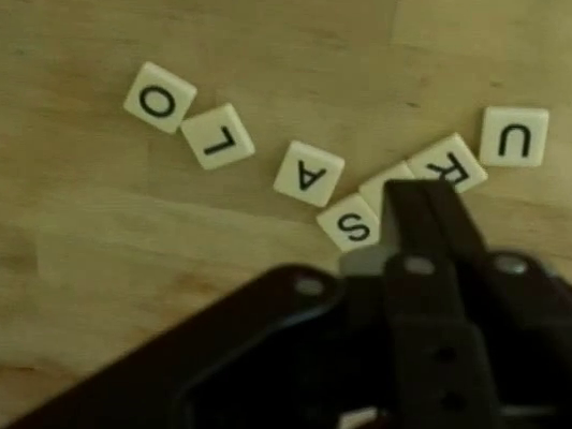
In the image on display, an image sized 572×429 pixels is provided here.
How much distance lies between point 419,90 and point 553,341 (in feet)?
0.484

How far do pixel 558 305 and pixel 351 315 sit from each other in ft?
0.101

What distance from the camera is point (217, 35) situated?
0.778 ft

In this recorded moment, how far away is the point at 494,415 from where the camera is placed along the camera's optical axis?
0.088 metres

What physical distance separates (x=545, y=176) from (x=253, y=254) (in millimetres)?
103

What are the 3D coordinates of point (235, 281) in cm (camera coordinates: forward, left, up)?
(29.1, 1.9, -2.4)

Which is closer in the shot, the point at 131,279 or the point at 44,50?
the point at 44,50

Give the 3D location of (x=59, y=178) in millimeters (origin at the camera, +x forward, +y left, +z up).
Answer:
(276, 80, 13)

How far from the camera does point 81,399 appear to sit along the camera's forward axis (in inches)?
3.81

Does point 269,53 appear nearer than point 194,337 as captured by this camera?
No

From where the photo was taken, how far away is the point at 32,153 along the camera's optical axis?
27.1 cm

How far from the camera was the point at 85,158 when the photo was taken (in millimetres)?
269

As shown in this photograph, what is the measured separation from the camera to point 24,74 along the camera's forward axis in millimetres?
253

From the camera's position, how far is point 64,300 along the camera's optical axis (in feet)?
1.012

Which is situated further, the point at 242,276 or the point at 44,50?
the point at 242,276

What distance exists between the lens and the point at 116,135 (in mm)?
262

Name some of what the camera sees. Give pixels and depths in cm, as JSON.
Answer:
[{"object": "tile", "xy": [309, 175], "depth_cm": 25.8}]

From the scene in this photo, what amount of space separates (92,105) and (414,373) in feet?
0.618
